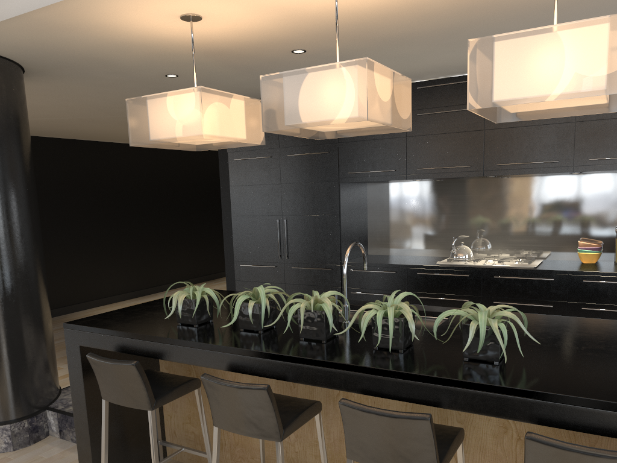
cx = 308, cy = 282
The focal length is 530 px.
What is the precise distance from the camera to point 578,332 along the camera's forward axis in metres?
2.47

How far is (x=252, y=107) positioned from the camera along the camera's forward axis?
9.95ft

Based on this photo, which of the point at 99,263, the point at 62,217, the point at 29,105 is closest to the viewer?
the point at 29,105

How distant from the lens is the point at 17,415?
3.82 meters

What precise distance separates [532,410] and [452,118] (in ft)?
11.7

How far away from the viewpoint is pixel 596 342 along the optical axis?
2.31m

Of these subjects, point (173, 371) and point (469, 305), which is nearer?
point (469, 305)

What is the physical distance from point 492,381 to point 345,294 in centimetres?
101

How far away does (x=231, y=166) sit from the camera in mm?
6094

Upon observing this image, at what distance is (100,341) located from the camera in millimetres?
2892

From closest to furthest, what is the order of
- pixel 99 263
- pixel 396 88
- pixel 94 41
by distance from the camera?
pixel 396 88 → pixel 94 41 → pixel 99 263

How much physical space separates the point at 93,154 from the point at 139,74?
4998mm

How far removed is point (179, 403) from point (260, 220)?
2936 mm

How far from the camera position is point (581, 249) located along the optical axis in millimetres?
4860

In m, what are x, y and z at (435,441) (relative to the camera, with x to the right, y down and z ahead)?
(0.46, 0.58, 1.93)

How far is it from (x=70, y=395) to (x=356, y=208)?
3358 mm

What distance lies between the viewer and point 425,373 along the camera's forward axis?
1.99 meters

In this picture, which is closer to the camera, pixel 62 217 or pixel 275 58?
pixel 275 58

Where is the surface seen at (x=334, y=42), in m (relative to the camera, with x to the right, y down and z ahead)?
(0.17, -1.60, 3.55)

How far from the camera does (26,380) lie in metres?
3.85

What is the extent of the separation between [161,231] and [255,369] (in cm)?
825

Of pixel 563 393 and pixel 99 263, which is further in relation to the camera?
pixel 99 263

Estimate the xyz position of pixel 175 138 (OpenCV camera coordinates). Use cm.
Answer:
(-70, -75, 279)
